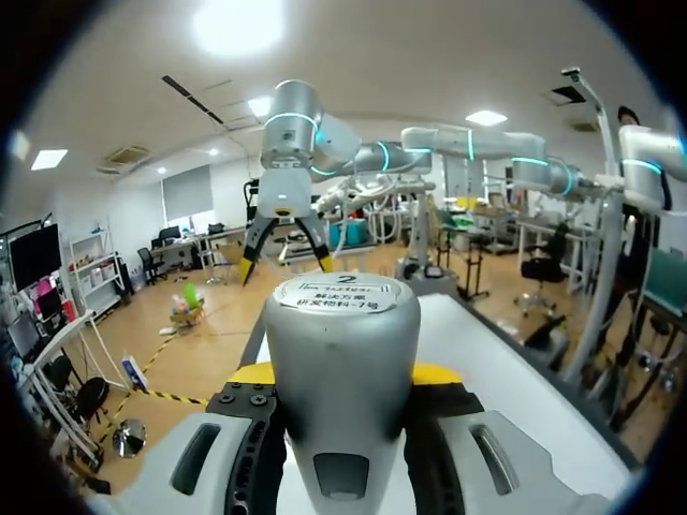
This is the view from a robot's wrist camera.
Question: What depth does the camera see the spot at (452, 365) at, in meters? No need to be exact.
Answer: Depth: 0.42 m.

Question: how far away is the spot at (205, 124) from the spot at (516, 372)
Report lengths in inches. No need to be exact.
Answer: Just about 158 in.

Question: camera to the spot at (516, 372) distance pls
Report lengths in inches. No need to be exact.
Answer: About 13 in.

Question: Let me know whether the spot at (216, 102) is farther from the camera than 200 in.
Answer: no

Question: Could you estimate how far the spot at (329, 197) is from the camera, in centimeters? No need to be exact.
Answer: Close to 170 cm.

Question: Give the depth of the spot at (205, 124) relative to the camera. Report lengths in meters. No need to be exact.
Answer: Approximately 2.42 m.

